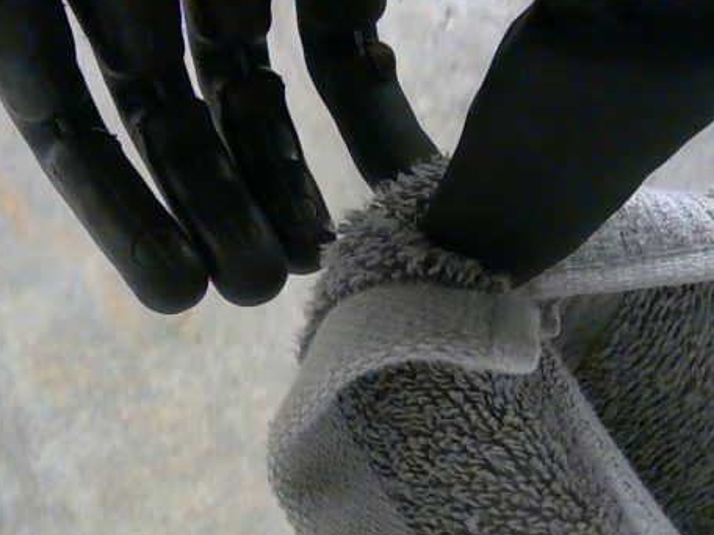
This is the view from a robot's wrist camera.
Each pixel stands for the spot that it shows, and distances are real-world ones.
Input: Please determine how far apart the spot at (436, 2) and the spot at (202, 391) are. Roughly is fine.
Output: 51 cm
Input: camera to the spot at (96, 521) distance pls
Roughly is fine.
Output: 61 cm
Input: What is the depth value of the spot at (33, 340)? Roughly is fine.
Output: 61 cm
